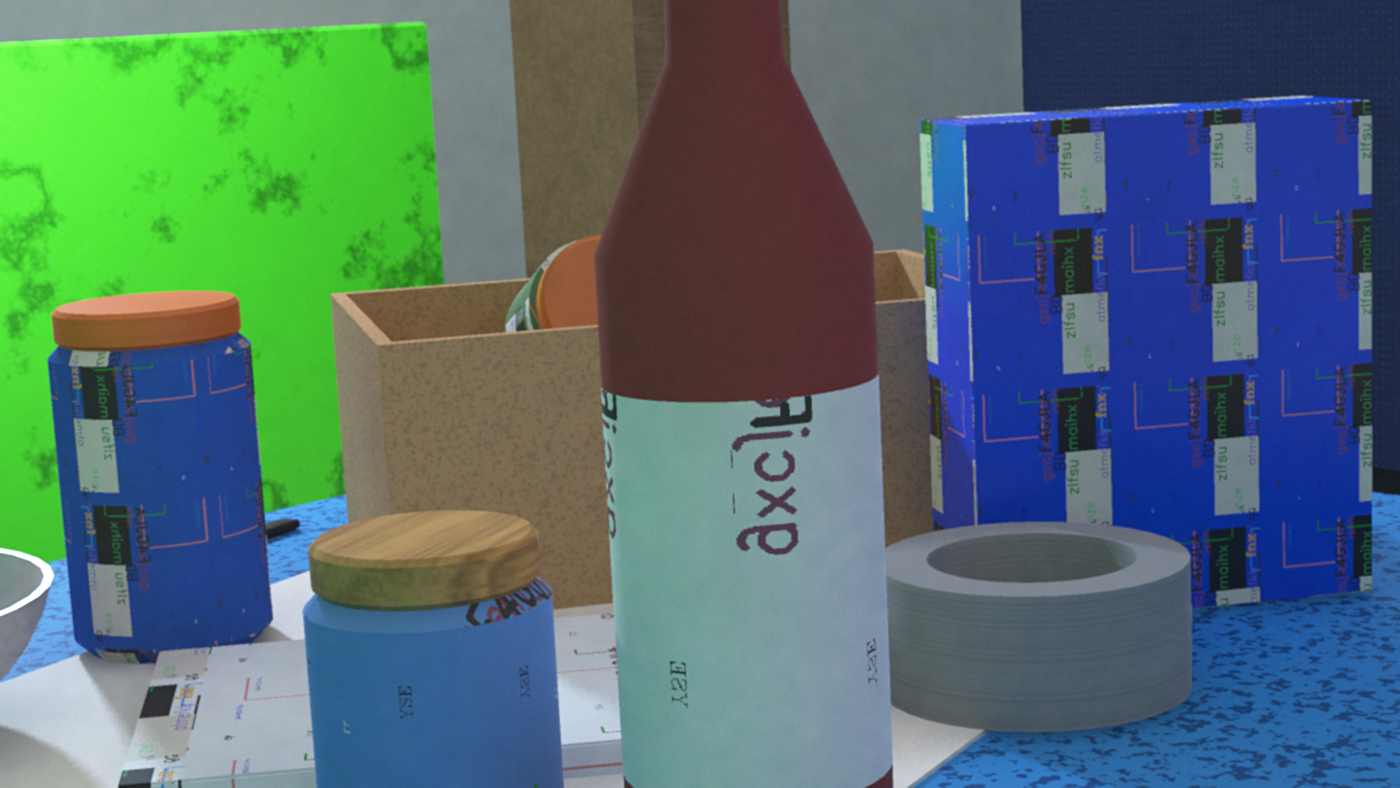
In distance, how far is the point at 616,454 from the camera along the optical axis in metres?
0.625

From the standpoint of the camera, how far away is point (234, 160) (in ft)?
7.763

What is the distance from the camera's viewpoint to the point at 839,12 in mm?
5363

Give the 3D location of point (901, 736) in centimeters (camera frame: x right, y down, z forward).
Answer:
(6.9, 11.8, 80.1)

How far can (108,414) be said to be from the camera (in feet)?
3.013

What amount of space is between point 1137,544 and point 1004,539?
0.053 metres

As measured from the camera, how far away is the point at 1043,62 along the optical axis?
5650mm

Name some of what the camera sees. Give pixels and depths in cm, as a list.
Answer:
- box (1159, 332): 92.2 cm
- jar (432, 654): 65.3 cm

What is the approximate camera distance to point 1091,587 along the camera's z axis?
2.618 feet

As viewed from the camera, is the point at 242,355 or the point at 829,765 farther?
the point at 242,355

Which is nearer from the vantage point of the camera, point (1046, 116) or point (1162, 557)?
point (1162, 557)

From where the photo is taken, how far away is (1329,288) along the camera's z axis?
0.933 meters

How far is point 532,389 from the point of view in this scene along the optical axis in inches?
38.49

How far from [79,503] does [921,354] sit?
1.187 feet

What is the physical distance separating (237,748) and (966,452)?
31.3 centimetres

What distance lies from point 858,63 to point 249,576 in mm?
4572

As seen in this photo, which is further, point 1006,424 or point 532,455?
point 532,455

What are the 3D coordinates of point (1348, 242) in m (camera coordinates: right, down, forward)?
(0.260, -0.061, 0.932)
